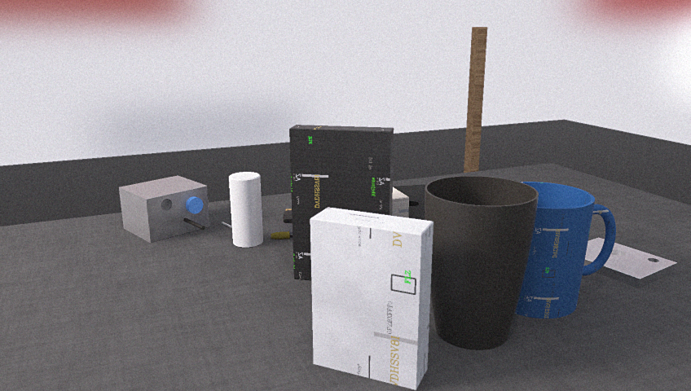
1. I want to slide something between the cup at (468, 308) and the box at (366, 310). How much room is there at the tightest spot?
About 3.2 cm.
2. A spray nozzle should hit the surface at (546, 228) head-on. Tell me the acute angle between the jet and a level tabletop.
About 2°.
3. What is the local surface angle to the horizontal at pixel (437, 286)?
About 82°.
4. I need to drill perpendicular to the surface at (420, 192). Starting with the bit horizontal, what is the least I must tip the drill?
About 90°.
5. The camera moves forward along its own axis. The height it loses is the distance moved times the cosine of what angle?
About 73°.
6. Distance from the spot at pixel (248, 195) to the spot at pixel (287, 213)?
About 13.1 cm.
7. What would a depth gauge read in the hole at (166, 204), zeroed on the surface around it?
About 0.8 cm.
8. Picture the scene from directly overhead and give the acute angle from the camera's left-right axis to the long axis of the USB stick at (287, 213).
About 87°.
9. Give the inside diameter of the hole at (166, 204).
About 1.6 cm.
